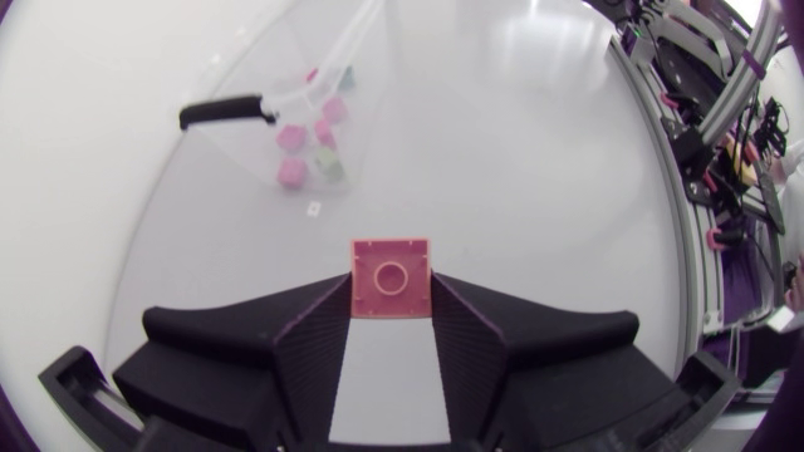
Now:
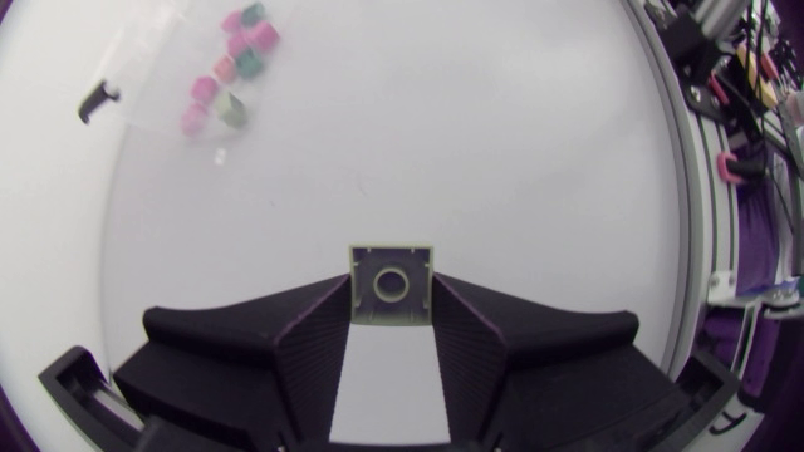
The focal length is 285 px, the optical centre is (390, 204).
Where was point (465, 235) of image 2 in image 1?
[544, 297]
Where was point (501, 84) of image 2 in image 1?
[565, 186]
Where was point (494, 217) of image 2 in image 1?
[563, 285]
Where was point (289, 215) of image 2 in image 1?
hidden
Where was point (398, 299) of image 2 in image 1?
moved
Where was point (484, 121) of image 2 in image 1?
[555, 214]
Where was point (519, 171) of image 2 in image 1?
[578, 252]
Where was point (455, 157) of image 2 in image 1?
[537, 240]
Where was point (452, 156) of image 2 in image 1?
[535, 239]
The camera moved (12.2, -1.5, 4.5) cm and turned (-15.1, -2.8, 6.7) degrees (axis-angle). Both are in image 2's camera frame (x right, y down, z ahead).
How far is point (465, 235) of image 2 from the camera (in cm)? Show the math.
Same point in image 1: (544, 297)
Lens distortion: too large to triangulate
Estimated depth ~ 21.6 cm
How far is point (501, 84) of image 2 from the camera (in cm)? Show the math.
Same point in image 1: (565, 186)
Lens distortion: too large to triangulate
Estimated depth ~ 23.3 cm
